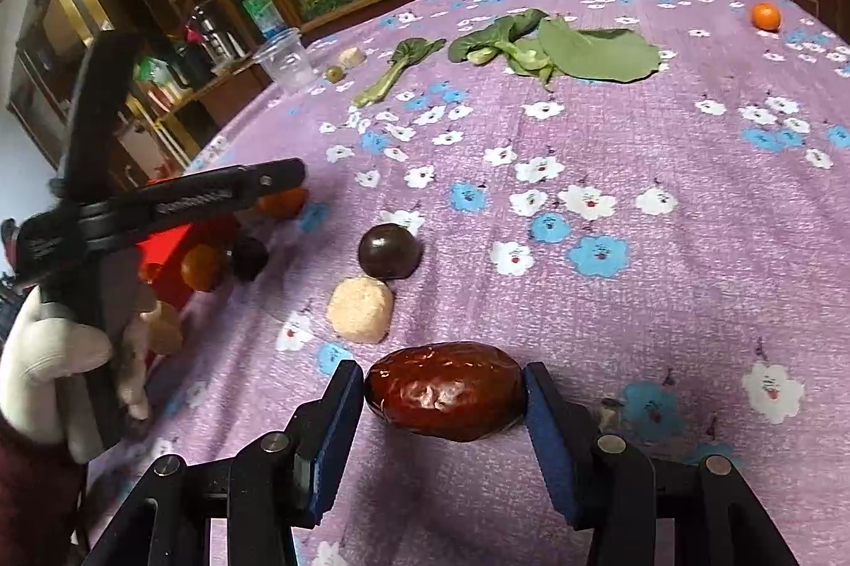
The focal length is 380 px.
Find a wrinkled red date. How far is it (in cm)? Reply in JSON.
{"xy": [463, 389], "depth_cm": 10.3}
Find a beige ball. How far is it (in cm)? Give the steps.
Location: (360, 308)
Edge pixels: (352, 342), (368, 277)
Size in the image = sqrt((368 - 352)^2 + (342 - 277)^2) = 67 px
Physical size: about 2.9 cm
Distance = focal length * physical size / size in the image = 380 * 2.9 / 67 = 16.4 cm
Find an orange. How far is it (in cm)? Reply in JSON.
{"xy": [202, 264], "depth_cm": 23.1}
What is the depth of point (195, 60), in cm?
128.3
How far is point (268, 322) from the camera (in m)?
0.197
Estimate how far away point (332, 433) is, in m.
0.084
